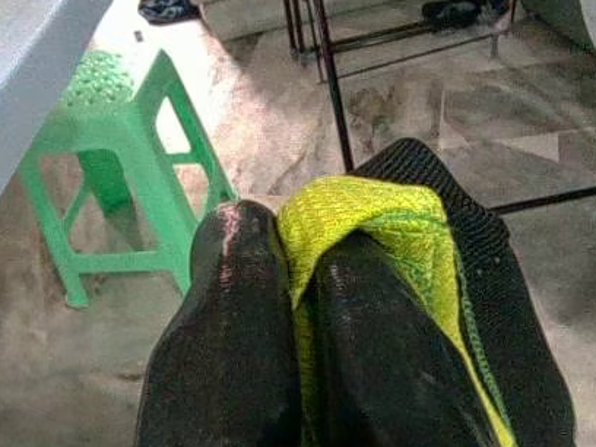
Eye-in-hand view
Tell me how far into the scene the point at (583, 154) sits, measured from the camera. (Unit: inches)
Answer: 43.6in
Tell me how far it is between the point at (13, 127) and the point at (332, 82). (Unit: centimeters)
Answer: 68.3cm
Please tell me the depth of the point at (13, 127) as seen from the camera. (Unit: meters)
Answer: 0.298m
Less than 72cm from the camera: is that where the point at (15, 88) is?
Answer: yep
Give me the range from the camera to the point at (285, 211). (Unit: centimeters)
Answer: 9.2cm
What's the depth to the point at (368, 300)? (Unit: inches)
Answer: 2.7in
